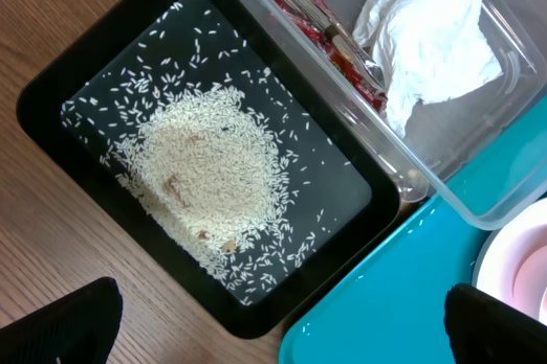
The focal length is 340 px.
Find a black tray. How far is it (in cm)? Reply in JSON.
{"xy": [85, 64], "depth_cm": 27.7}
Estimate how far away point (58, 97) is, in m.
0.283
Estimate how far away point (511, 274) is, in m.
0.332
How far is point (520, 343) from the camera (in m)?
0.067
